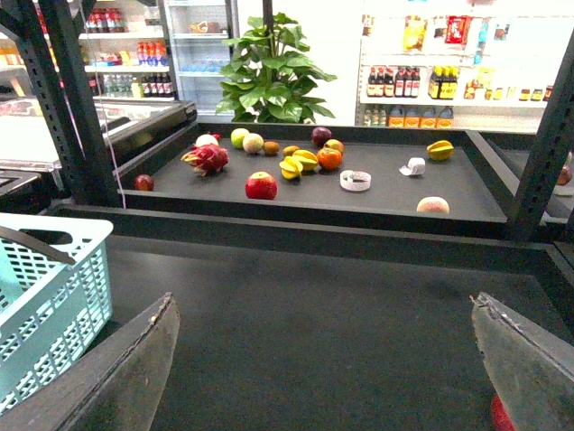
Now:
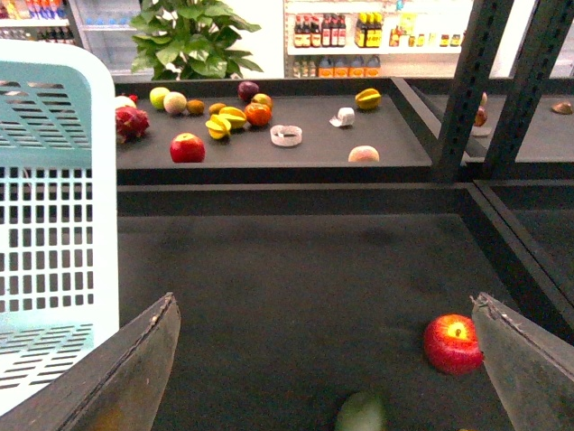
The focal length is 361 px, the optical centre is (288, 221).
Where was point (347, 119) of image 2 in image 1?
[417, 169]
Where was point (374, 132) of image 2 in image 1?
[446, 183]
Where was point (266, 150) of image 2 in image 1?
[335, 193]
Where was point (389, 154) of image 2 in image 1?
[460, 206]
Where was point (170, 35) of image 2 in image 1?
[253, 82]
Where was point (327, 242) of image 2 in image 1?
[390, 290]
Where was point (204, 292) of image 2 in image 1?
[266, 324]
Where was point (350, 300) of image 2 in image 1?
[411, 352]
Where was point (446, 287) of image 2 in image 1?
hidden
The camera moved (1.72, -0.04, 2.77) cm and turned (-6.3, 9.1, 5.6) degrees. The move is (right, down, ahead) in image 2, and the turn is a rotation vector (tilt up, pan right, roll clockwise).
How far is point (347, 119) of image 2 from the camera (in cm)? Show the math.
Same point in image 1: (417, 169)
Lens distortion: small
Corrected for the turn = (417, 169) rotated by (6.3, -9.1, -5.6) degrees = (350, 121)
Parallax in x = 350 - 347 = 3 px, too small to triangulate
Depth by eye ≈ 116.3 cm
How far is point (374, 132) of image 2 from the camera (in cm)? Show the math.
Same point in image 1: (446, 183)
Lens distortion: small
Corrected for the turn = (446, 183) rotated by (6.3, -9.1, -5.6) degrees = (378, 133)
Parallax in x = 378 - 374 = 4 px, too small to triangulate
Depth by eye ≈ 114.3 cm
